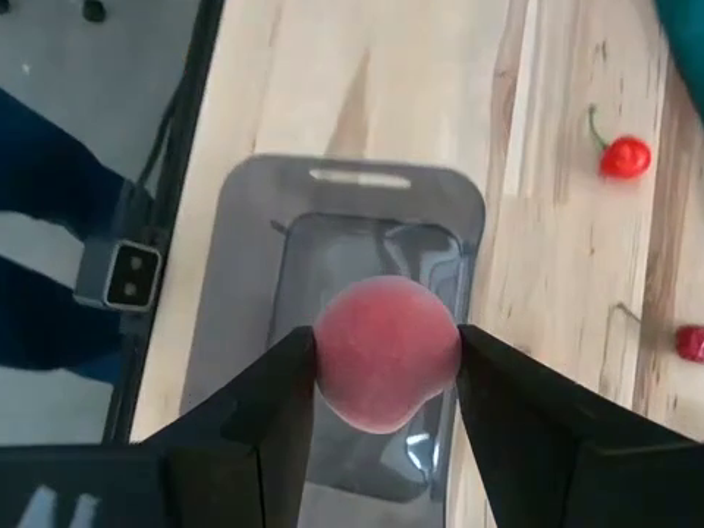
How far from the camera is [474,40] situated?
32.7 cm

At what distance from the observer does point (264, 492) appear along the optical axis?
64mm

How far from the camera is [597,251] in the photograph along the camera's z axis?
0.949ft

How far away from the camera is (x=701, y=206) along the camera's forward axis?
28.1 cm

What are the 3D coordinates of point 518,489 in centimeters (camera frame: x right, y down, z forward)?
(2.6, 3.5, 7.4)

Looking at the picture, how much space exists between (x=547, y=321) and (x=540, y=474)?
24.0 cm

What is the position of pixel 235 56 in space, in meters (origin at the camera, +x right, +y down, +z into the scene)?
(-0.090, -0.160, 0.364)

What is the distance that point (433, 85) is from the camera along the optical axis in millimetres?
327

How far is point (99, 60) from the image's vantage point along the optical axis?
1.478 meters

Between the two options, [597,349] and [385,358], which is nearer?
[385,358]

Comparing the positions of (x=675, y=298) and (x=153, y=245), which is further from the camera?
(x=153, y=245)

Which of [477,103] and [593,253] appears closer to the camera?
[593,253]

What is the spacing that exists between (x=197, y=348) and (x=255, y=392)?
24.8 cm

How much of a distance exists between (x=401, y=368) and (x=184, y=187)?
302 millimetres

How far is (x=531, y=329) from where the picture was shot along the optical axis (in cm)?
29.0

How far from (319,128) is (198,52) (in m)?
0.124

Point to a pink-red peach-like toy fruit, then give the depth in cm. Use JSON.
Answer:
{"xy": [386, 351], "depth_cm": 9.9}

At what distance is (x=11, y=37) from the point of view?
61.77 inches
